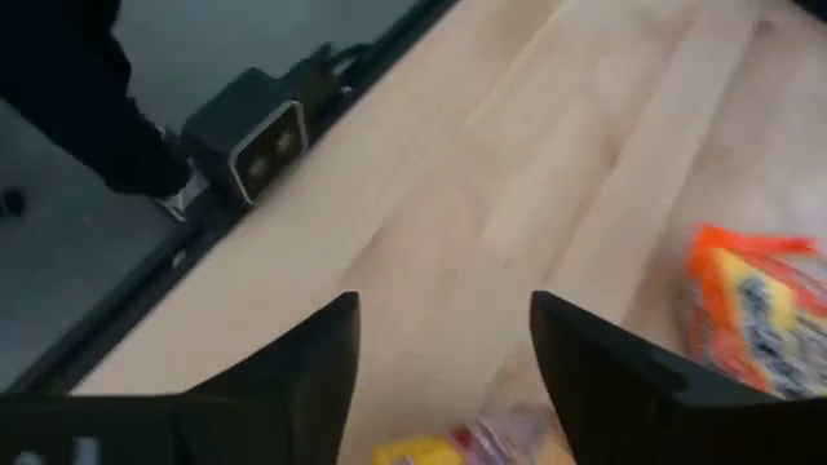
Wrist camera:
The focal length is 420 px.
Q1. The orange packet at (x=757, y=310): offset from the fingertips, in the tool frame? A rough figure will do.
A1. Shift 16 centimetres right, 5 centimetres down and 8 centimetres forward.

